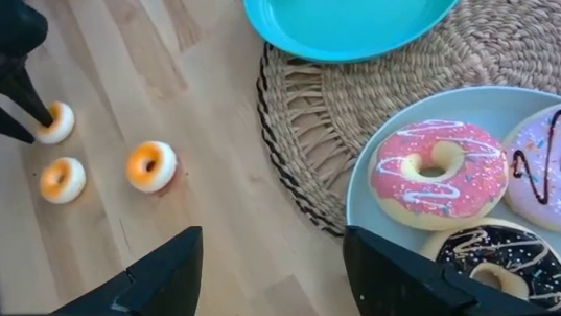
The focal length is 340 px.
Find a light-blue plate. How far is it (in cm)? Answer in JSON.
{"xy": [492, 106], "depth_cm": 24.4}
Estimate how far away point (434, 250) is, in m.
0.21
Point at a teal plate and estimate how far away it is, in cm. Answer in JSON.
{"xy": [327, 30], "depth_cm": 31.8}
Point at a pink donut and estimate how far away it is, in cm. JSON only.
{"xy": [434, 203], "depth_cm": 20.2}
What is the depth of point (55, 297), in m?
0.32
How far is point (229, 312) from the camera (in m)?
0.27
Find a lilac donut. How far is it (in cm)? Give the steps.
Pixel: (545, 194)
Edge pixels: (544, 110), (544, 226)
Span in pixels = 226 - 110 = 116 px
Physical span ≈ 7.3 cm
Depth = focal length · physical span / span in pixels = 340 · 7.3 / 116 = 21.4 cm
